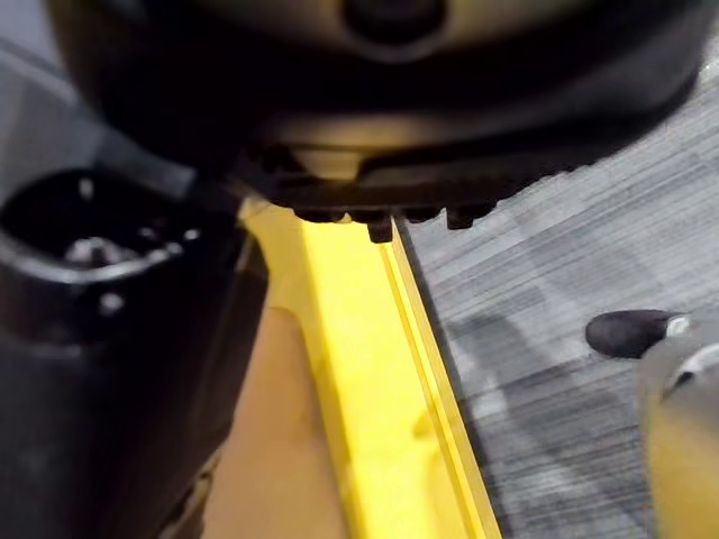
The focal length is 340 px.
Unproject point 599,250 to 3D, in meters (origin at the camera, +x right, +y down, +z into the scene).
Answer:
(0.383, -0.042, 0.561)

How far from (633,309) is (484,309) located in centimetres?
21.9

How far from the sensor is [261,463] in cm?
36.3

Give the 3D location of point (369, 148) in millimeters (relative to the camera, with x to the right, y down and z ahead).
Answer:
(0, -17, 47)

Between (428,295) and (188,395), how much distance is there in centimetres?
64.9

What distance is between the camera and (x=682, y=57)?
1.82 inches

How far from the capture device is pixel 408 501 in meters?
0.440

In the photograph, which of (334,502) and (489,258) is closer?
(334,502)

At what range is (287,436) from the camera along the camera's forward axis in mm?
409

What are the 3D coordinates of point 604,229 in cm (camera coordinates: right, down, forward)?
(39.4, -7.7, 56.4)

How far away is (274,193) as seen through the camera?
5.6 cm

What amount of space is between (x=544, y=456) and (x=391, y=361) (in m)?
0.302

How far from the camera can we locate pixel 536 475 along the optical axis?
0.540 metres

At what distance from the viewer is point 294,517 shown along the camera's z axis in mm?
369

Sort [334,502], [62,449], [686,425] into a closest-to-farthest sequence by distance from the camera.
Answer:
[62,449]
[686,425]
[334,502]

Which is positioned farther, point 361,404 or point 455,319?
point 455,319

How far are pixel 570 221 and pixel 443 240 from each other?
0.222 meters

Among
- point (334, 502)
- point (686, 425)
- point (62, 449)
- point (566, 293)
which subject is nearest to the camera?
point (62, 449)

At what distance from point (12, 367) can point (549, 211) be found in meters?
0.692

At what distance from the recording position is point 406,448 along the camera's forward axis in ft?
1.494

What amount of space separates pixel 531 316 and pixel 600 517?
0.304m

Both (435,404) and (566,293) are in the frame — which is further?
(566,293)

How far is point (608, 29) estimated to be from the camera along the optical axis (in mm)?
38
